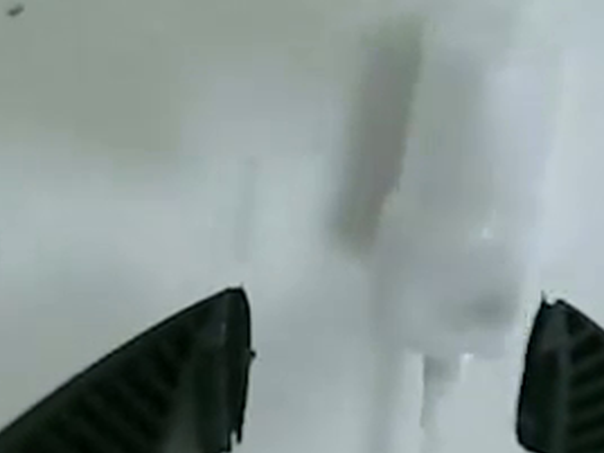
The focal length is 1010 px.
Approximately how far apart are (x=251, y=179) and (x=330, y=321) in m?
0.030

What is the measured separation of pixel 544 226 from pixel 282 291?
0.146 feet

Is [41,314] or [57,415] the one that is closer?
[57,415]

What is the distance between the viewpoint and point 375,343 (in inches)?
6.93

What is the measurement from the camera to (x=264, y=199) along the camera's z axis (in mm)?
163

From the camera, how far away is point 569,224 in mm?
167

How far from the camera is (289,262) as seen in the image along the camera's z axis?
168 mm

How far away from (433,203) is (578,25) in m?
0.036

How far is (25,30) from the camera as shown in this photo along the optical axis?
0.488ft

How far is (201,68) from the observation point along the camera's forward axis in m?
0.152

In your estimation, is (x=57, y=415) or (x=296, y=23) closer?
(x=57, y=415)

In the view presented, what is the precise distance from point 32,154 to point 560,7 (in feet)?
0.276

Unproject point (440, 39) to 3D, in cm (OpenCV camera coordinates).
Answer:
(2.1, -2.9, 15.3)

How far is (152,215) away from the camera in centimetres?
16.3

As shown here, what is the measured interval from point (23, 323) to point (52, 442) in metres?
0.068

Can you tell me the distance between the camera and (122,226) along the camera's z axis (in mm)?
164

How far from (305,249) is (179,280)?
21 millimetres

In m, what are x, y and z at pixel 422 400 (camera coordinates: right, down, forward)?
(0.021, 0.030, 0.182)

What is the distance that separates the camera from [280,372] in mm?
177

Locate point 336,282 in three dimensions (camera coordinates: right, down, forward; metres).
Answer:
(0.006, 0.009, 0.170)
